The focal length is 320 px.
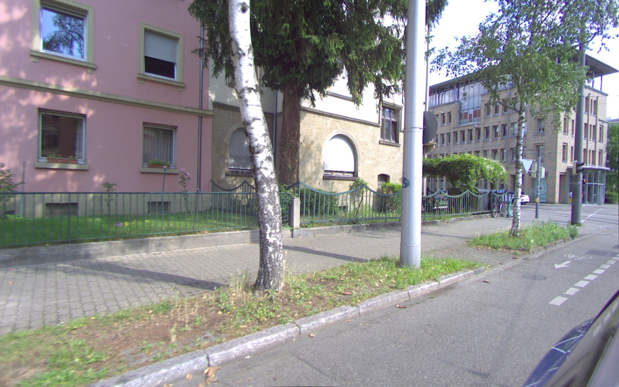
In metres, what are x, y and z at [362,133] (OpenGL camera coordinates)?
(2.79, 2.68, -15.69)

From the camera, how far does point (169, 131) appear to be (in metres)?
12.4

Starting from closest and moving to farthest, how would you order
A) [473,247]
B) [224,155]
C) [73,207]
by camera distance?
1. [473,247]
2. [73,207]
3. [224,155]

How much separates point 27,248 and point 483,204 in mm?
17055

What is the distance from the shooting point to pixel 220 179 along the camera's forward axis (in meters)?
13.3

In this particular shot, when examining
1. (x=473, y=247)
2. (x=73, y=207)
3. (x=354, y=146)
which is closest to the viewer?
(x=473, y=247)

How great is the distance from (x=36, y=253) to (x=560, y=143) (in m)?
48.2

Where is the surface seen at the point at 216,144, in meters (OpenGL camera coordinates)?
(-3.66, 1.80, -13.16)

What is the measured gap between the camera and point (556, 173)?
38.3m

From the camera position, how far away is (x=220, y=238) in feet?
23.0

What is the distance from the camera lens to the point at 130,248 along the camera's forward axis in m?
5.90

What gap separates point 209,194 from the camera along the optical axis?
6862 millimetres

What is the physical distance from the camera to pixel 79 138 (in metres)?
10.8

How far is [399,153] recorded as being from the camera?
689 inches

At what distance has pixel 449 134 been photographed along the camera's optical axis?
51.9 meters

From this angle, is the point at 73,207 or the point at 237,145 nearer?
the point at 73,207

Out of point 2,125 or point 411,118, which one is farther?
point 2,125

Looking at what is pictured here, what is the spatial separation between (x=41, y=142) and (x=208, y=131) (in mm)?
5631

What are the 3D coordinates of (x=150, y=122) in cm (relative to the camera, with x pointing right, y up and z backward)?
(-561, 233, -1156)

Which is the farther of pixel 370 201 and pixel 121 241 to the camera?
pixel 370 201

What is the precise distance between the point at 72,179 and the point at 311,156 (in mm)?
8516

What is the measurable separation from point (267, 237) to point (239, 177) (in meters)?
6.55

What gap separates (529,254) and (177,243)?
8288 millimetres
